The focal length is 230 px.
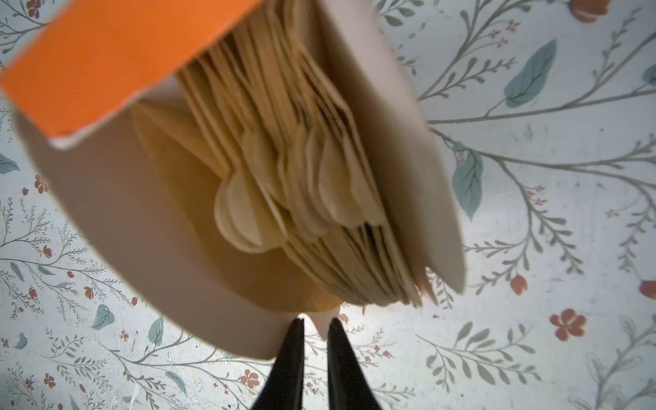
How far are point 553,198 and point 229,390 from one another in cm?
25.3

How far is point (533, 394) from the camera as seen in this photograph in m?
0.134

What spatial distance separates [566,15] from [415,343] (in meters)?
0.179

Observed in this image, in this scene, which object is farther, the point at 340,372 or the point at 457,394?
the point at 457,394

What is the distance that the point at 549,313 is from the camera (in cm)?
12.6

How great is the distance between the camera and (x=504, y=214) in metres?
0.125

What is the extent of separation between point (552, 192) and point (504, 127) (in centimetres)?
4.0

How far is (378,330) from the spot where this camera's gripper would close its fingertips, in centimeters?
7.6

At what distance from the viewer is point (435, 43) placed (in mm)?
121

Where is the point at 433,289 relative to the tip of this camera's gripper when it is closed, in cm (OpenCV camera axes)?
(7.2, 0.0, 4.5)

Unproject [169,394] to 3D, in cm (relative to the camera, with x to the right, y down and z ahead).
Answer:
(-13.1, 16.3, 20.5)

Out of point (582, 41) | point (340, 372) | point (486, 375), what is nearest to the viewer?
point (340, 372)

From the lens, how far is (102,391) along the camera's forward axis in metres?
0.226

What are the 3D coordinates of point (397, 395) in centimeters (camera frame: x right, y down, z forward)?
(5.4, 12.3, 15.4)

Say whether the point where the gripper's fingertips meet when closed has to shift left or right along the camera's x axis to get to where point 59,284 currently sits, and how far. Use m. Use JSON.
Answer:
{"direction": "left", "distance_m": 0.244}

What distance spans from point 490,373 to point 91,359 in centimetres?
33.9

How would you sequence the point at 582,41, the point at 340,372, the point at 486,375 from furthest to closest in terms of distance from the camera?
the point at 486,375
the point at 582,41
the point at 340,372

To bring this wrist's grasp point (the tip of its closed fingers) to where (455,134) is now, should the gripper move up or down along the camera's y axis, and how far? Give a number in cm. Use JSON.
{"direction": "up", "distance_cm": 8.4}

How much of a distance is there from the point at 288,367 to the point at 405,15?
6.24 inches

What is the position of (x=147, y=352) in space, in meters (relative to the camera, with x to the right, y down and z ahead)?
(-0.150, 0.127, 0.204)

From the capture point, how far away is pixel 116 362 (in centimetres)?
21.6

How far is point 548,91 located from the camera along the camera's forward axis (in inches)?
4.44

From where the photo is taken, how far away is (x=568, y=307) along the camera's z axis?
124 millimetres

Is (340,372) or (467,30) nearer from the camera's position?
(340,372)

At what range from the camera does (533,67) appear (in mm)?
113

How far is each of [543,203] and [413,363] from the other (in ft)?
0.379

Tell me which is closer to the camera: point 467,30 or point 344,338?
point 344,338
